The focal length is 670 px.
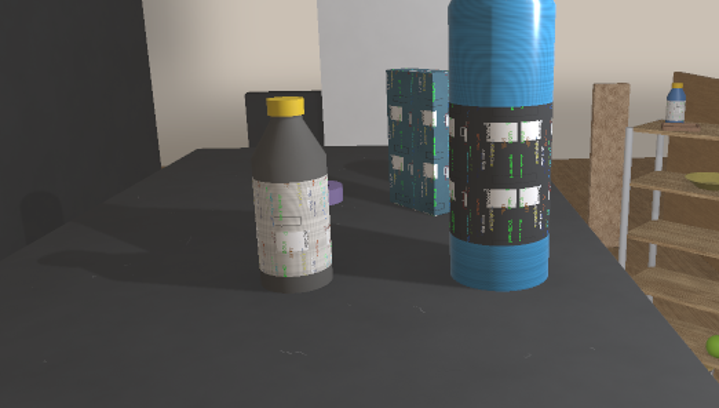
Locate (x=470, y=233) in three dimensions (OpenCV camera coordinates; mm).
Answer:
(93, 25, 551)

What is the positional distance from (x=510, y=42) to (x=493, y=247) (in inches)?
6.55

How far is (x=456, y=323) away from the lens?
0.499m

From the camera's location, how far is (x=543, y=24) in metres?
0.502

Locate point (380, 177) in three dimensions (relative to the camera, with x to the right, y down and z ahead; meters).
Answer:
(0.033, -0.040, 0.981)

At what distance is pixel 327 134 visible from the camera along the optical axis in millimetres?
1957

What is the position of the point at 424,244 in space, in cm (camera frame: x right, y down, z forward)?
(6.8, 4.1, 67.7)

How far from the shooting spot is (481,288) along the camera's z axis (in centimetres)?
55.7

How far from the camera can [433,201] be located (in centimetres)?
77.0

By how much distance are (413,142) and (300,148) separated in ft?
0.841

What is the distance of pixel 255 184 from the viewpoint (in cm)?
56.4

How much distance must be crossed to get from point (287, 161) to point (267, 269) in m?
0.096

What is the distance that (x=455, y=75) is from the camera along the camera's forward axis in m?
0.531

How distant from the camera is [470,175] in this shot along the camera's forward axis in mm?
538

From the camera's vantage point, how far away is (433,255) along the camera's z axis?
645mm
